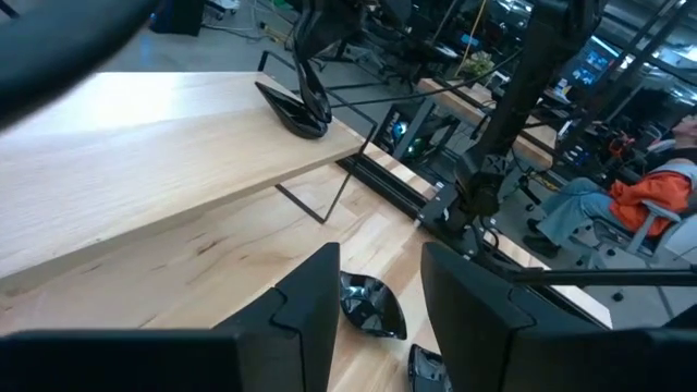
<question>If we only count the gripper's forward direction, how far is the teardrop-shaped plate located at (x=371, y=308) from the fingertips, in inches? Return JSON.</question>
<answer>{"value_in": 10.0}</answer>
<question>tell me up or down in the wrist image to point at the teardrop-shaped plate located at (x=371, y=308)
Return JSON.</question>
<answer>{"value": "down"}</answer>
